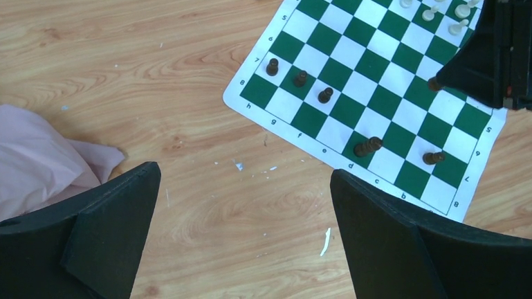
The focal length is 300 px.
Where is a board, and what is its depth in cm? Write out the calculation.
Location: (342, 34)
Edge pixels: (272, 19), (503, 124)
Apparent size = √((503 - 272)² + (124 - 19)²) = 254 px
Actual size ≈ 33.8 cm
Depth = focal length · actual size / apparent size = 300 · 33.8 / 254 = 39.9 cm
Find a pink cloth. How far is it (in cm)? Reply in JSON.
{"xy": [19, 167], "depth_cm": 25.3}
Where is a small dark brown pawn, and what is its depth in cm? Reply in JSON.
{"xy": [371, 145], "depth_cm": 33.4}
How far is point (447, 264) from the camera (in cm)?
6.3
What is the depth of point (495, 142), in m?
0.389
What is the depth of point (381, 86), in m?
0.398
